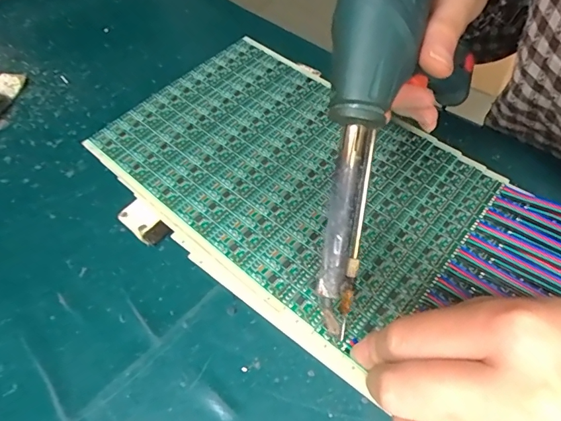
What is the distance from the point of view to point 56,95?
0.401 m

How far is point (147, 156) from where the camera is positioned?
0.982ft

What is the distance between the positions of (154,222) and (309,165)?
0.111 metres

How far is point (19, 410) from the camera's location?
23.8cm

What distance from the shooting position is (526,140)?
292 mm

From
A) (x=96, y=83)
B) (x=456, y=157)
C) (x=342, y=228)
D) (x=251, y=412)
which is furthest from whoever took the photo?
(x=96, y=83)

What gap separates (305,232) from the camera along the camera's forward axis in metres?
0.253

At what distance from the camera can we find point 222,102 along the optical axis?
32.3 centimetres

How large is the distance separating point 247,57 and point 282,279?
0.681 feet

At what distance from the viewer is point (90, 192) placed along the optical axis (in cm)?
32.8

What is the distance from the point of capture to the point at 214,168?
28.9cm

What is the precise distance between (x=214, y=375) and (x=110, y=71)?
319mm

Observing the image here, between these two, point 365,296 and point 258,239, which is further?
point 258,239

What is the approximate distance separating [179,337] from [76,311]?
7.2 cm

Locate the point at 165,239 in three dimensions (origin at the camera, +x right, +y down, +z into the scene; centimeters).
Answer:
(-8.0, 2.1, 29.4)

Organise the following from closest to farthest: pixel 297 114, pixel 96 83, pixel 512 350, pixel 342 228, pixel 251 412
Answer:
pixel 512 350 < pixel 342 228 < pixel 251 412 < pixel 297 114 < pixel 96 83

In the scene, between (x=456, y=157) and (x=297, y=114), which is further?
(x=297, y=114)

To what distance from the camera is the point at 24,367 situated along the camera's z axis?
25.2 centimetres

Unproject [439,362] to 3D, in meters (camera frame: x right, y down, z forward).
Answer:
(0.058, 0.056, 0.146)

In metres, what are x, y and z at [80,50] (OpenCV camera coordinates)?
(-0.207, -0.166, 0.444)

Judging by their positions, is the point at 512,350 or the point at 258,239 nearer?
the point at 512,350

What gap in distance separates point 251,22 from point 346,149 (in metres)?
0.288

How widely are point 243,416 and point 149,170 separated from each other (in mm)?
171
